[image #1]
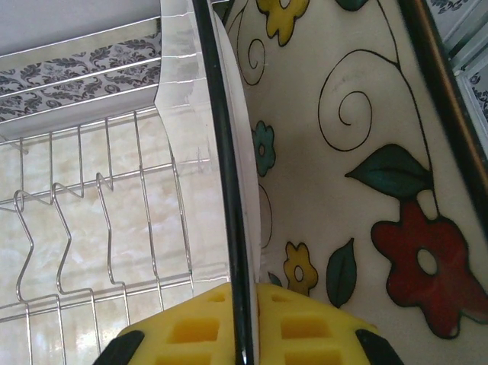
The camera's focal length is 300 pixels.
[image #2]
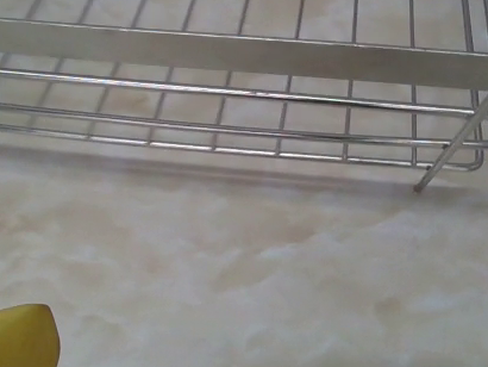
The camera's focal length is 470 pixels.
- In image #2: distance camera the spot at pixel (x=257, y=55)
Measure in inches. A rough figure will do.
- 5 inches.
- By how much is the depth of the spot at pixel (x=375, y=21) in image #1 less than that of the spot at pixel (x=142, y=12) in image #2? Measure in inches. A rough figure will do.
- 8 inches.
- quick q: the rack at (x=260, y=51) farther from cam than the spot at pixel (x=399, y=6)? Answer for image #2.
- Nope.
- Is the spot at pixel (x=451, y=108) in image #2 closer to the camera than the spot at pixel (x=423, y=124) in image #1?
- Nope.
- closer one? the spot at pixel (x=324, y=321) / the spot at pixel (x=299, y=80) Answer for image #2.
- The spot at pixel (x=324, y=321).
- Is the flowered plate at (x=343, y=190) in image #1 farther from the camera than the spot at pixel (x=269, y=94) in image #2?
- Nope.
